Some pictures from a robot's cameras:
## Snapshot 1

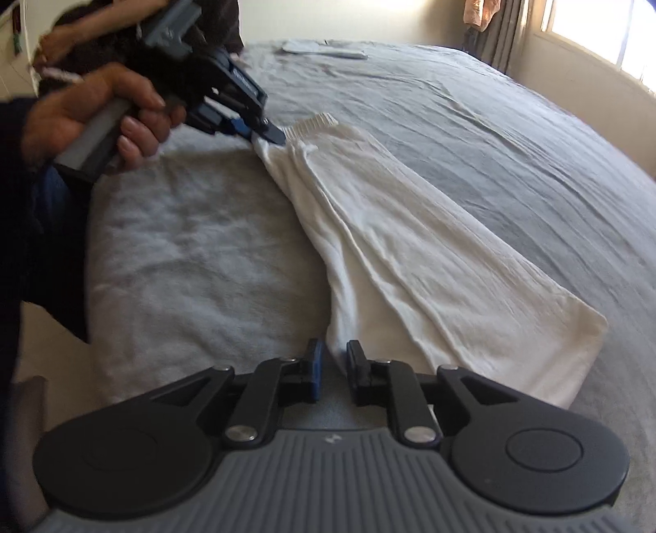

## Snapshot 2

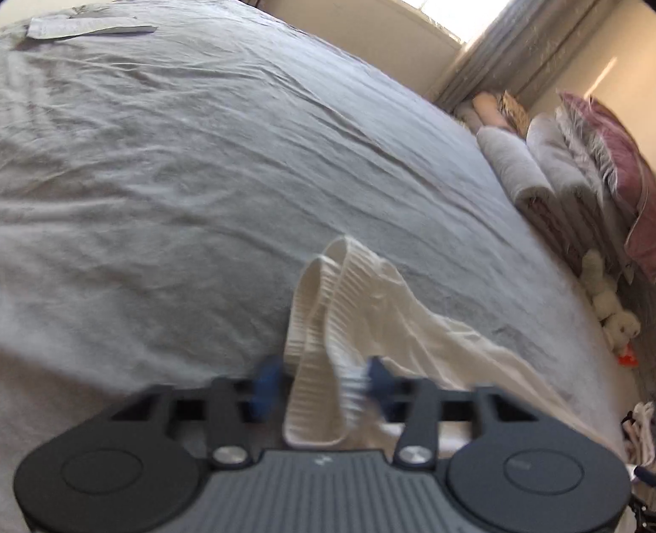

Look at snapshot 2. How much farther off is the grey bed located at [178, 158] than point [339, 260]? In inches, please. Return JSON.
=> {"answer_in": 1.6}
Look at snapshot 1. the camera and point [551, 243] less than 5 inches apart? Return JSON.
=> {"answer": false}
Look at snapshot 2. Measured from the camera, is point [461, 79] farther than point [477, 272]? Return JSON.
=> {"answer": true}
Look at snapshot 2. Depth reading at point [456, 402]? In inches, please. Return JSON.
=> {"answer_in": 3.4}
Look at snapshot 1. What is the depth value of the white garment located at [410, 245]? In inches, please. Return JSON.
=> {"answer_in": 8.5}
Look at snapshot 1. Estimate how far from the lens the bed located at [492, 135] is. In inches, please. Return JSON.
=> {"answer_in": 17.5}
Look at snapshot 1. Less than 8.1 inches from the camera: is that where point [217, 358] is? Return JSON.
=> {"answer": true}
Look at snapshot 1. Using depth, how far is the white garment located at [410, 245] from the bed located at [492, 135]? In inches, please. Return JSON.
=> {"answer_in": 15.4}
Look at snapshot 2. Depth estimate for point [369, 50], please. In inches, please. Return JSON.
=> {"answer_in": 78.5}
